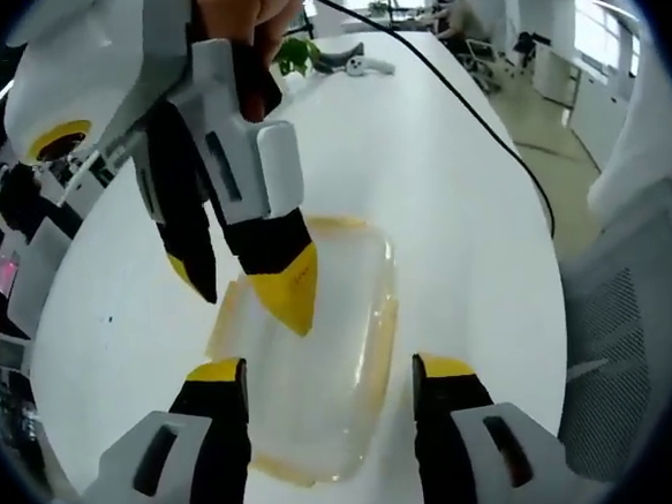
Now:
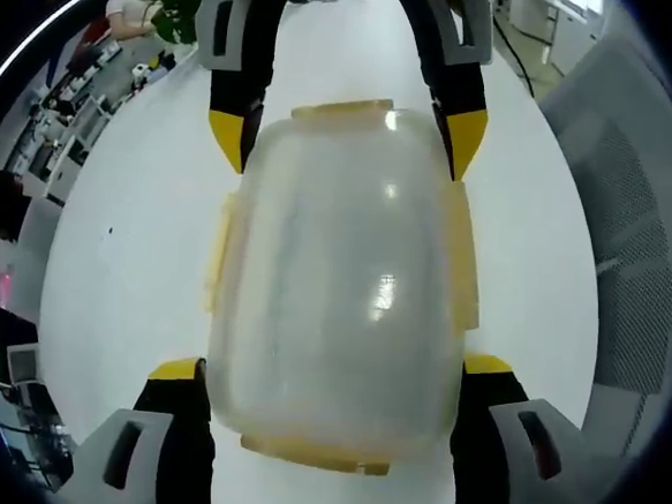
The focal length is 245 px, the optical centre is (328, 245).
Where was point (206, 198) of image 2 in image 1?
[196, 350]
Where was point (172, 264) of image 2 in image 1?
[166, 396]
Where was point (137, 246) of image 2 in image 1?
[134, 357]
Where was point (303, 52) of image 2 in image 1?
[313, 165]
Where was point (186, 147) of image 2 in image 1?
hidden
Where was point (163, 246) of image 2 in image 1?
[157, 374]
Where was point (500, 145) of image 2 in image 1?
[497, 349]
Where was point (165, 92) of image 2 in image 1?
hidden
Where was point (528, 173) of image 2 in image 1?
[515, 381]
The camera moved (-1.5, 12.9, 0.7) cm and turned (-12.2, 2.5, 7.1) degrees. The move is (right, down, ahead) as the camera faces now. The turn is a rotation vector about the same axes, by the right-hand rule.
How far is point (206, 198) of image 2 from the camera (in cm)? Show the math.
Same point in image 1: (196, 350)
Lens distortion: too large to triangulate
Depth by eye ≈ 22.5 cm
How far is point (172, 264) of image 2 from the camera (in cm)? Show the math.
Same point in image 1: (166, 396)
Lens distortion: too large to triangulate
Depth by eye ≈ 20.8 cm
